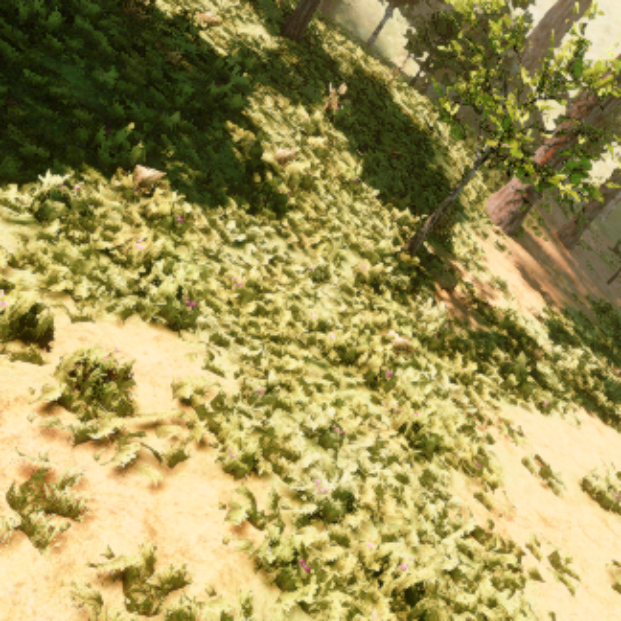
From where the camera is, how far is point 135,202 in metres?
8.74

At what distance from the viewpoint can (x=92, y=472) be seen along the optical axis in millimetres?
4971

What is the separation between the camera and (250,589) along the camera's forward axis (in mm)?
4706

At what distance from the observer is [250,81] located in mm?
12735

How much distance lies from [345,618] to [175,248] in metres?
5.19

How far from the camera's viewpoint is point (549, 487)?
860 centimetres

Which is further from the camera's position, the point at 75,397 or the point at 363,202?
the point at 363,202

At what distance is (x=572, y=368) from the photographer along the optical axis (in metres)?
13.3

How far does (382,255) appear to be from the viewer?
37.9ft

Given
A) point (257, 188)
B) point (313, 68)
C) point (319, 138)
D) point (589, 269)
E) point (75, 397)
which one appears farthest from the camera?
point (589, 269)

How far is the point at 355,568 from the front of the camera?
211 inches

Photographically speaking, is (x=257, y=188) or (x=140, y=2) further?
(x=140, y=2)

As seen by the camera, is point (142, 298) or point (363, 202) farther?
point (363, 202)

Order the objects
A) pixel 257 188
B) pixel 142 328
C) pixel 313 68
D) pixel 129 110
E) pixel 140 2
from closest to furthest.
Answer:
pixel 142 328, pixel 129 110, pixel 257 188, pixel 140 2, pixel 313 68

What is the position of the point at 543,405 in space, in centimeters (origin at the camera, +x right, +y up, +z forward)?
(439, -177, 1097)

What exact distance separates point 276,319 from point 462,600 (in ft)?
13.9

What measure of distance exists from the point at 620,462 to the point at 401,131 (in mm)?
10297

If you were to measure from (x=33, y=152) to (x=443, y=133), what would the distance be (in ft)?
45.5

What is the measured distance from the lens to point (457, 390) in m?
9.93

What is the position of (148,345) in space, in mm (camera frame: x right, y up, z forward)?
(-1581, -345, 6661)

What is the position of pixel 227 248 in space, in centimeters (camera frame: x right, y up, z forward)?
(-113, 93, 927)

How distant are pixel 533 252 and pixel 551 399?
779 centimetres

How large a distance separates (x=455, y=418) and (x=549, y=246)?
13.0 metres
